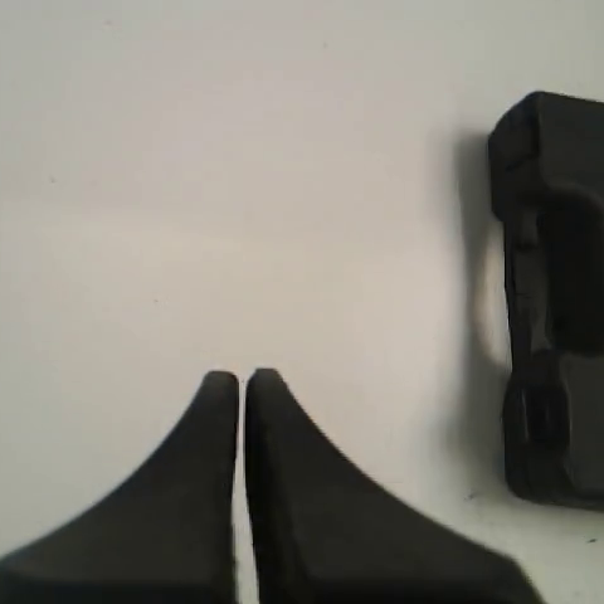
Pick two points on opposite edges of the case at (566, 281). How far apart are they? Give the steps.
Physical size ≈ 26.1 cm
Endpoints: (566, 96), (566, 506)
Apparent size = 506 − 96 = 410 px
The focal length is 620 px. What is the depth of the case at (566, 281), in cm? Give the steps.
Distance = focal length × physical size ÷ apparent size = 620 × 26.1 ÷ 410 = 39.5 cm
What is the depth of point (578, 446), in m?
0.33
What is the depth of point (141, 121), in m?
0.44
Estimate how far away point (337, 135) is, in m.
0.45
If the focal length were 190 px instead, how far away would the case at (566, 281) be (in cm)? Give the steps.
Distance = focal length × physical size ÷ apparent size = 190 × 26.1 ÷ 410 = 12.1 cm
